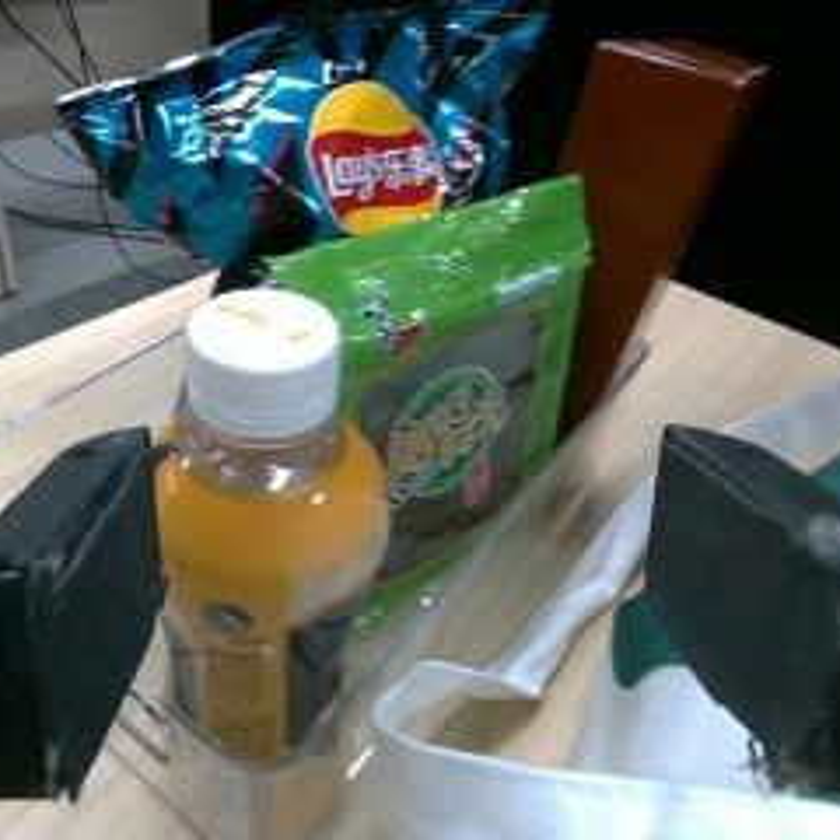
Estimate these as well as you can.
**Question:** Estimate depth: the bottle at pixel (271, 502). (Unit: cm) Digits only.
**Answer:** 15.5

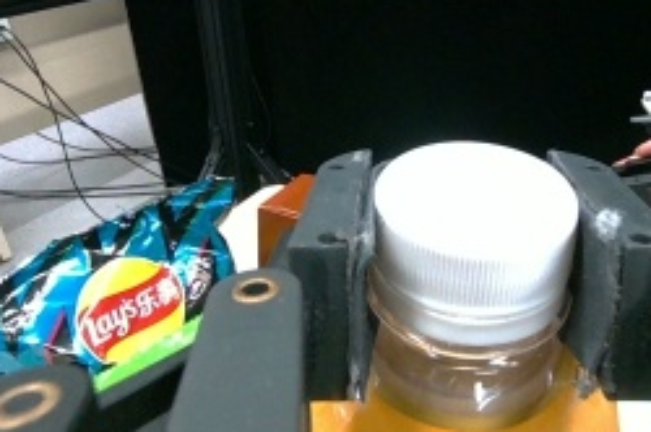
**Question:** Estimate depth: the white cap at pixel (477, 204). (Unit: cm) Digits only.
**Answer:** 8.6

